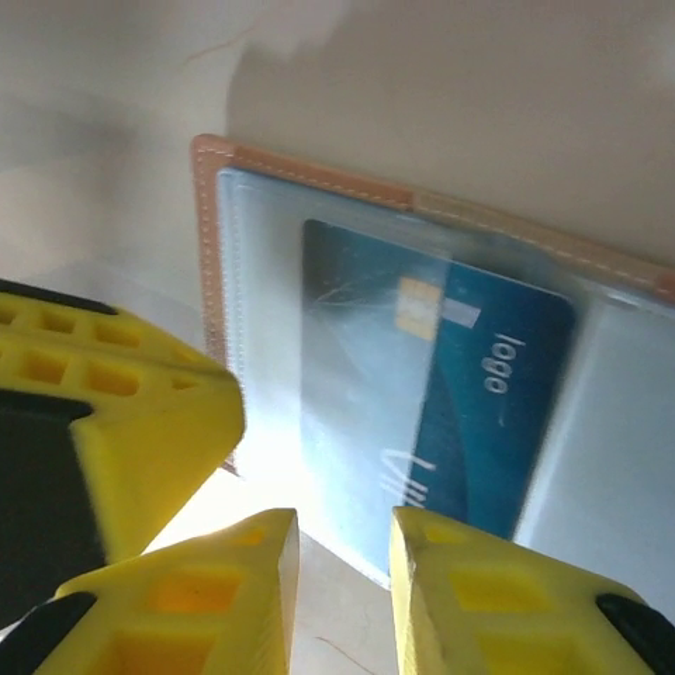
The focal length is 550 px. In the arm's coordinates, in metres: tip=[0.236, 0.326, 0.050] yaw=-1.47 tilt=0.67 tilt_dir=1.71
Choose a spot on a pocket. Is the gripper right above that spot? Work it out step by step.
Pocket: at (453, 373)
Where the gripper would land: (433, 447)
Gap right in the picture ≈ 0.002 m
Gap up in the picture ≈ 0.019 m
Picture right, in the arm's axes = (cos(yaw), sin(yaw)) = (cos(-1.47), sin(-1.47)) = (0.101, -0.995)
Picture up, in the arm's axes = (-sin(yaw), cos(yaw)) = (0.995, 0.101)
Move = gap right · picture right + gap up · picture up = 0.002 · (0.101, -0.995) + 0.019 · (0.995, 0.101) = (0.019, 0.000) m
New position = tip + move = (0.236, 0.326) + (0.019, 0.000) = (0.255, 0.326) m
Distance to move = √(0.019² + 0.000²) = 0.019 m
Lined up (within 0.02 m)? 0.019 < 0.02, so yes
